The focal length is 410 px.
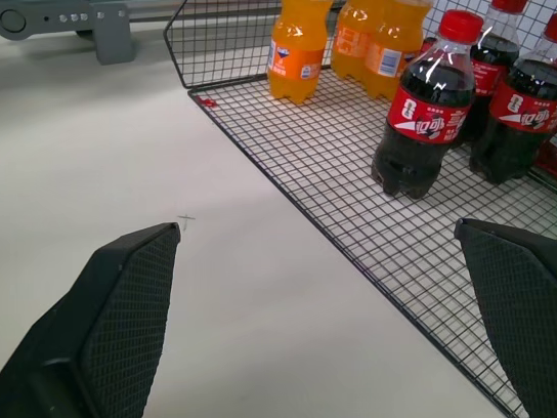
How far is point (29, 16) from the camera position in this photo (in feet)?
1.378

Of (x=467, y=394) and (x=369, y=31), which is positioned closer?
(x=467, y=394)

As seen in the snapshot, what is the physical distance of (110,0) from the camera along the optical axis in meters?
0.462

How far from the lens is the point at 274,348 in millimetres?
247

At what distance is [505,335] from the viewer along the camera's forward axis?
80 millimetres

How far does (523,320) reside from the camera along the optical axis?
0.074m

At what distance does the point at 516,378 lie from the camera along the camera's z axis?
0.248 ft

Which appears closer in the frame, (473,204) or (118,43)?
(473,204)

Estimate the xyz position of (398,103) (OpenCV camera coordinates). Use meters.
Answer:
(0.100, -0.087, 0.334)

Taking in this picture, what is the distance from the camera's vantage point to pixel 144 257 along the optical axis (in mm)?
80

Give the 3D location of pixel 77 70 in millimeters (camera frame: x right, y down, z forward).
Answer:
(-238, -164, 475)

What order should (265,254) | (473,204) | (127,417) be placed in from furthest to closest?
(473,204) → (265,254) → (127,417)

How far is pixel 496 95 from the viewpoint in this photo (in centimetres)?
37.6

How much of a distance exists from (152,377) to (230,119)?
0.384 m

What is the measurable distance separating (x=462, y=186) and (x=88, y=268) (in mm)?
405

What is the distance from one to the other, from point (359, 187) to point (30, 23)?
38.5cm

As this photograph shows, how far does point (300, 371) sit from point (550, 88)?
0.319m

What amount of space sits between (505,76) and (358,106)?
0.568 feet

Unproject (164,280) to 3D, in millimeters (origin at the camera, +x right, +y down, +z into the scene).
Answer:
(-26, 16, 91)

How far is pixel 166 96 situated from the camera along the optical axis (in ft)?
1.503

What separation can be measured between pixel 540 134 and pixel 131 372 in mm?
417

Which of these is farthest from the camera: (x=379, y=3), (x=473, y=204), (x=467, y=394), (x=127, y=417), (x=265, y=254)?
(x=379, y=3)

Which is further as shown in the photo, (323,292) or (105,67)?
(105,67)
